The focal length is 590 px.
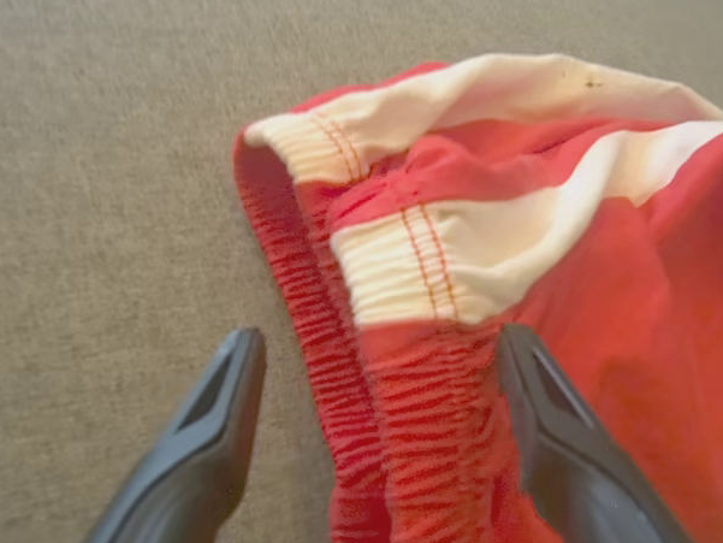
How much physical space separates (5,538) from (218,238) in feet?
0.250

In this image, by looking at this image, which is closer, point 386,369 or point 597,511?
point 597,511

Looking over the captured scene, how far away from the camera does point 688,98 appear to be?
0.221 metres

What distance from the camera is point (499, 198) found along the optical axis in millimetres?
134

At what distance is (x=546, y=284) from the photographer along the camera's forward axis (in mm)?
130

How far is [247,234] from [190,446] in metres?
0.079

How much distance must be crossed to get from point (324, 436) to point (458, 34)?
17.4 centimetres

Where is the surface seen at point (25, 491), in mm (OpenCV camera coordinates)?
(-61, 40, 107)

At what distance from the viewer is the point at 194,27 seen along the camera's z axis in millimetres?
179

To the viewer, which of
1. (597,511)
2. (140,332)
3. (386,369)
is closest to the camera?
(597,511)

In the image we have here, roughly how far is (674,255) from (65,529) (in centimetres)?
16.8

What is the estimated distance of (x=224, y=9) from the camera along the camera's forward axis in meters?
0.188

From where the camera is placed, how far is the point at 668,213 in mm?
163

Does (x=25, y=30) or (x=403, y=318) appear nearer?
(x=403, y=318)

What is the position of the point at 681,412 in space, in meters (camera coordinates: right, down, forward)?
(0.077, 0.034, 0.136)

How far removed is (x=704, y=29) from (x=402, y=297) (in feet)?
1.207

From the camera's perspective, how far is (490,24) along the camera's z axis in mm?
251

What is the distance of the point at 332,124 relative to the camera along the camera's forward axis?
137mm

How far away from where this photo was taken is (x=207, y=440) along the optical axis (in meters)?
0.079

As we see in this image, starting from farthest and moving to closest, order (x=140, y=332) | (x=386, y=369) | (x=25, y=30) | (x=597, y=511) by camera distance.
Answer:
1. (x=25, y=30)
2. (x=140, y=332)
3. (x=386, y=369)
4. (x=597, y=511)

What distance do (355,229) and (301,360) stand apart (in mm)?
39

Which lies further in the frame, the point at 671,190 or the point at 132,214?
the point at 671,190

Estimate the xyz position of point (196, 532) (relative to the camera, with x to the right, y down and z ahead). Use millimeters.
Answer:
(-21, 33, 74)
